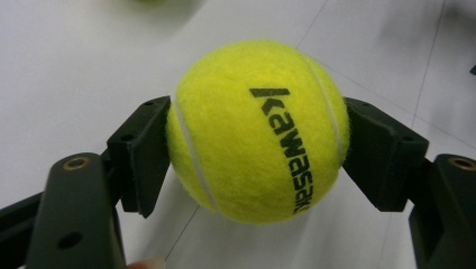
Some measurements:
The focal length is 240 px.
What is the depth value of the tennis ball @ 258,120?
The depth of the tennis ball @ 258,120 is 2.3 inches.
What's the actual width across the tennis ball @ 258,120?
For the tennis ball @ 258,120, the width is 2.0 inches.
